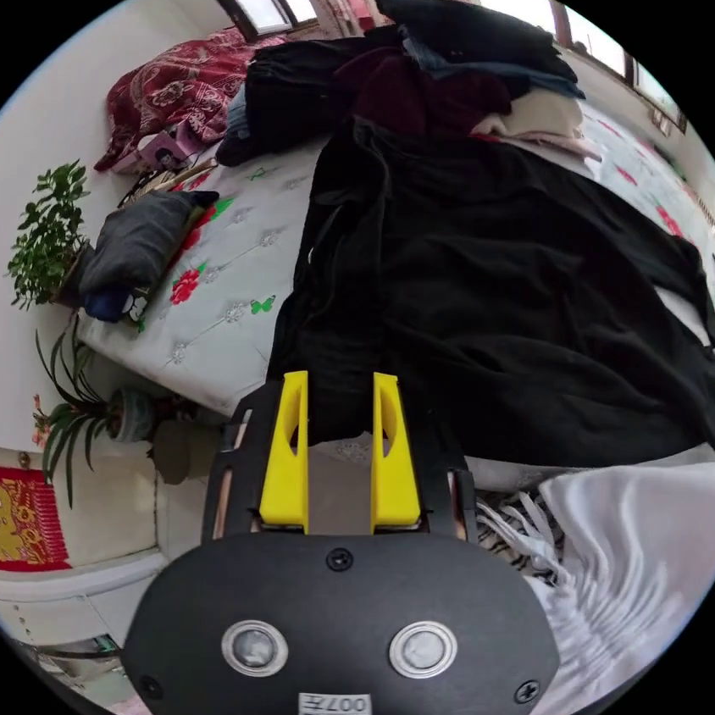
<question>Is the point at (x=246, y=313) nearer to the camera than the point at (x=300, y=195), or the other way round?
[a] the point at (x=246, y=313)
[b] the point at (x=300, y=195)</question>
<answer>a</answer>
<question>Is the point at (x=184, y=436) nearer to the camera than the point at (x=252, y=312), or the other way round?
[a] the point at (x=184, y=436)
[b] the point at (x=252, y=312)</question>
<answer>b</answer>
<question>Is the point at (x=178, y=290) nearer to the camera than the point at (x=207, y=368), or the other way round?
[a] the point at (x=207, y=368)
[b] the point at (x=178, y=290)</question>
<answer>a</answer>
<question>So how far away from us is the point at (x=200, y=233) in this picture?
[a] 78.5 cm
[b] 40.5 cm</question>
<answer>b</answer>
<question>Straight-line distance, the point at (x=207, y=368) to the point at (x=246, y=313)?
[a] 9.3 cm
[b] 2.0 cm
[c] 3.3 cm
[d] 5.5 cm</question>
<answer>a</answer>
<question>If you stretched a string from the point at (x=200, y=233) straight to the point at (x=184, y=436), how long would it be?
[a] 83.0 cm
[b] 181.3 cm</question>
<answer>a</answer>
